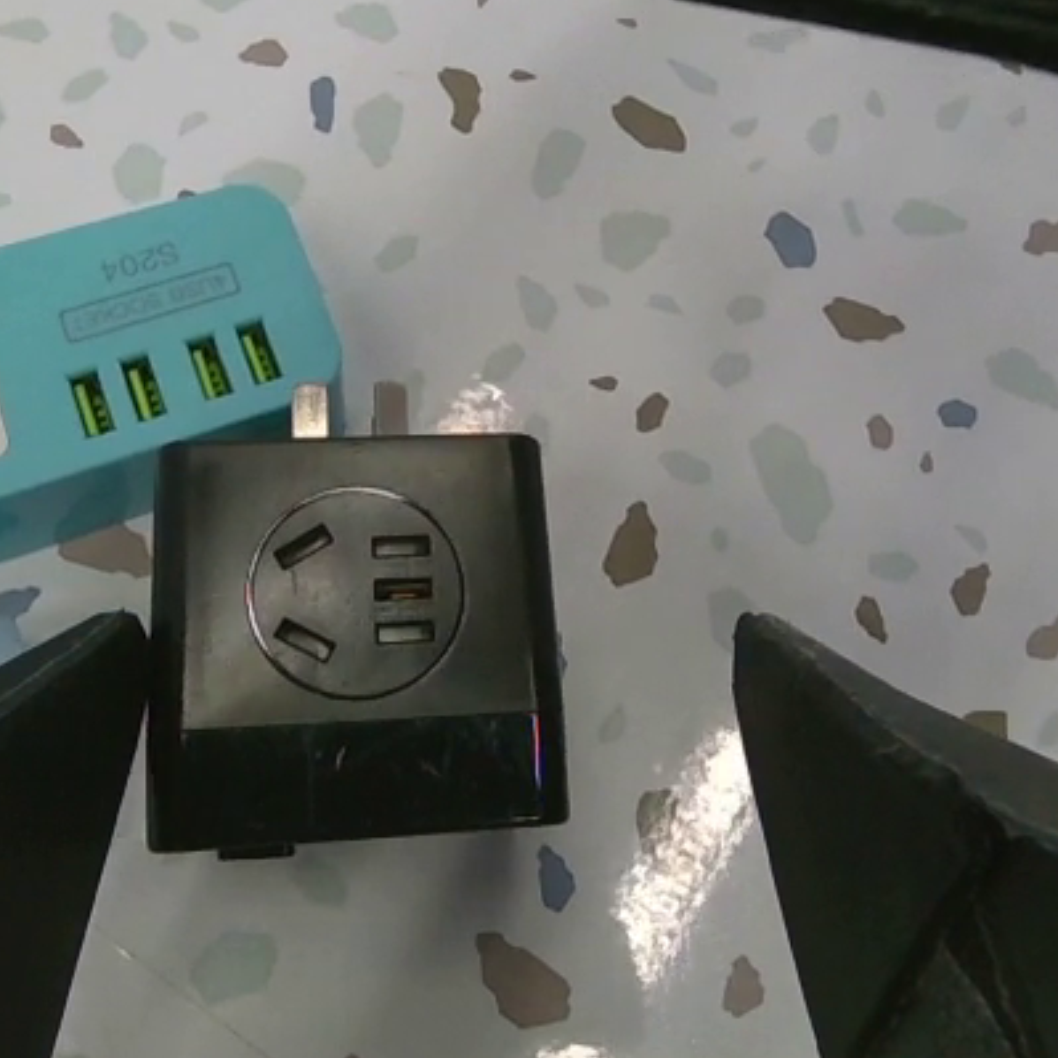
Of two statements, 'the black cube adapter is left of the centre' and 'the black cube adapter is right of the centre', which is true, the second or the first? the first
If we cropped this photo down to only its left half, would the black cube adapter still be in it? yes
